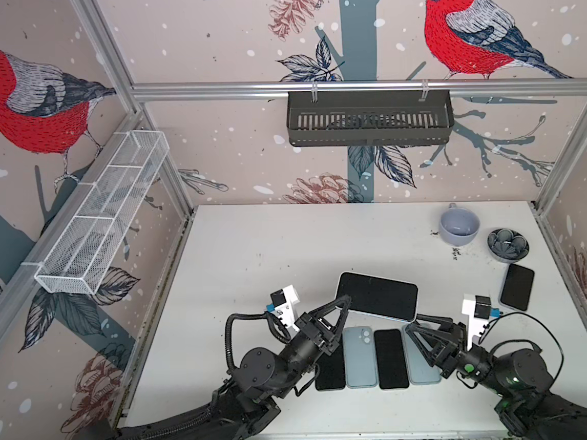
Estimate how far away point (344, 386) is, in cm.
86.1
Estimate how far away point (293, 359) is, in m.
0.63
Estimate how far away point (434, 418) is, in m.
0.85
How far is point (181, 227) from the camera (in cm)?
127.0
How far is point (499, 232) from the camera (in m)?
1.11
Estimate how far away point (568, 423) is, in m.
0.56
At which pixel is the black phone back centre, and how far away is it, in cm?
(391, 363), 89.1 cm
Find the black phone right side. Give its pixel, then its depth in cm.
(517, 292), 101.7 cm
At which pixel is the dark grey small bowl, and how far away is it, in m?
(506, 245), 1.117 m
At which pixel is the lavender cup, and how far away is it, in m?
(459, 226), 1.146 m
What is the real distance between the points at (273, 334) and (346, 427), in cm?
32.6
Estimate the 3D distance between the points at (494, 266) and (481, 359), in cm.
50.5
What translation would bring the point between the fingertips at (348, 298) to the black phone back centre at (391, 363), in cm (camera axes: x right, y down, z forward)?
10.5, 18.9, 20.2
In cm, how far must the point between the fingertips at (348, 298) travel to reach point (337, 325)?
5.9
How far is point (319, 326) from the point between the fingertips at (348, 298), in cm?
7.7
